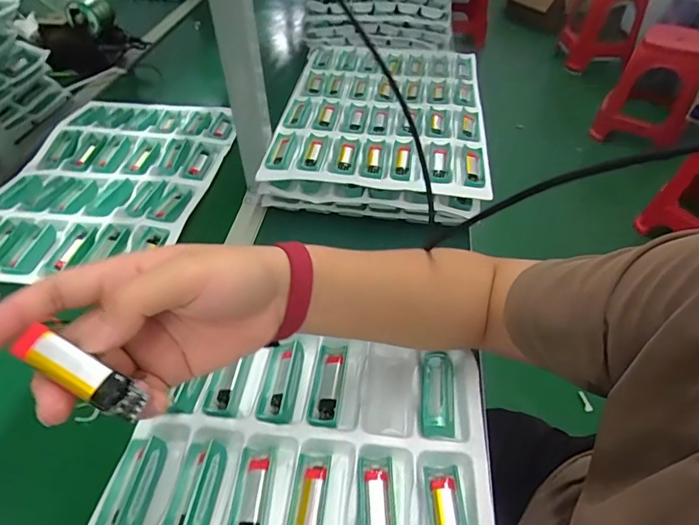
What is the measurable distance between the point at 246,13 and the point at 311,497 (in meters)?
0.533

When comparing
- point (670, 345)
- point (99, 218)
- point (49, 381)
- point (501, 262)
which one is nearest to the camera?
point (49, 381)

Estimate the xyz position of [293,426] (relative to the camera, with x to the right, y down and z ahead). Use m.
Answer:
(-0.050, 0.145, 0.395)

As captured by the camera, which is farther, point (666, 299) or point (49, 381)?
point (666, 299)

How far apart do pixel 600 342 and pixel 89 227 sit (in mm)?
627

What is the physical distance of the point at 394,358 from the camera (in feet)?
1.515

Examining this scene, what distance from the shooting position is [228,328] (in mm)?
273

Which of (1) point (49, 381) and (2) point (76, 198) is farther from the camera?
(2) point (76, 198)

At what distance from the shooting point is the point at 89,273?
9.50 inches

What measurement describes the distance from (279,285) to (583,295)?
0.213 m

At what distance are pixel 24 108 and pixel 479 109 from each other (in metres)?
0.829

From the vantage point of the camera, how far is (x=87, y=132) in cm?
79.5

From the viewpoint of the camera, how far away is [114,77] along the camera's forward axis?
1035mm

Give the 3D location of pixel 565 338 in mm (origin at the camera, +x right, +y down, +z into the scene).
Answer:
(158, 56, 328)

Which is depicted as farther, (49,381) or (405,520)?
(405,520)

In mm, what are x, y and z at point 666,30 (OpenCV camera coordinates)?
(1467, -1070, 2071)

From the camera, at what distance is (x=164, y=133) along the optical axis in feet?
2.615

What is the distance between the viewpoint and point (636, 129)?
2377 millimetres

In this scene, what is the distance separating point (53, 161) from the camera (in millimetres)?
762

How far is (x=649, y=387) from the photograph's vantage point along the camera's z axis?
0.259 meters

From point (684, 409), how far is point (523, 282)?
14.7cm

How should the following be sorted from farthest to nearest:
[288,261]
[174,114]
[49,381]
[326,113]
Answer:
[174,114] > [326,113] > [288,261] > [49,381]

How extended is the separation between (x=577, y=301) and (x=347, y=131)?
0.459 metres
